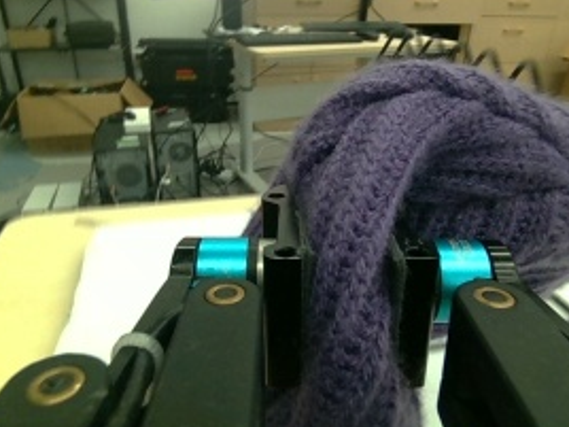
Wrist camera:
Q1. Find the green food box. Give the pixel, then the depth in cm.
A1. No green food box in view, so I can't say.

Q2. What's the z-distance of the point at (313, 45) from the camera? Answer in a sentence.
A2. From where the picture was taken, the point at (313, 45) is about 153.0 centimetres away.

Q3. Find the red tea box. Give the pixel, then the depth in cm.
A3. I'd need a view that shows the red tea box, and this one doesn't.

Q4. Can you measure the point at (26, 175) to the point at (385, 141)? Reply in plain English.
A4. Straight-line distance, the point at (26, 175) to the point at (385, 141): 242.8 centimetres.

